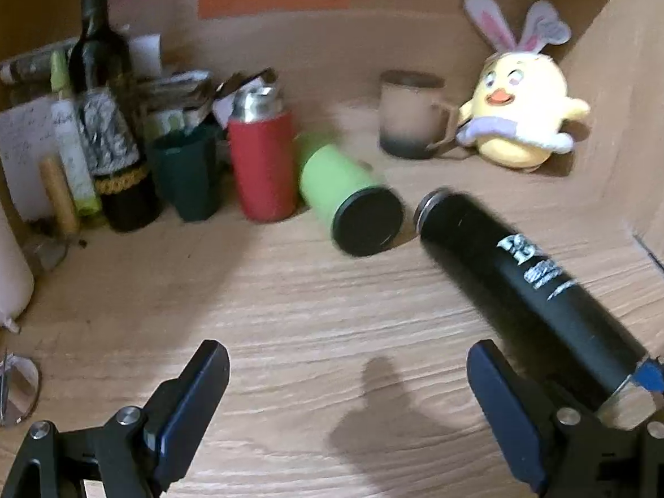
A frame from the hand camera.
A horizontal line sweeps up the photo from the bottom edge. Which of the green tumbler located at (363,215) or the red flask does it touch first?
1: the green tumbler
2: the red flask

1

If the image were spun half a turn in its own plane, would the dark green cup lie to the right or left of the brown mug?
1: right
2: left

1

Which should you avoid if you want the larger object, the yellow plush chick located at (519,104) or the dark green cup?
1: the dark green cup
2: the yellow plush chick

1

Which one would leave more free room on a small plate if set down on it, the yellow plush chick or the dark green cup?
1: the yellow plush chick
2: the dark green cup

2

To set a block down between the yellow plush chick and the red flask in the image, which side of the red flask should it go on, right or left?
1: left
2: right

2

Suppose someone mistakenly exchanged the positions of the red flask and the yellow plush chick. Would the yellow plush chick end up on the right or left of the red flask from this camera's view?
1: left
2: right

1

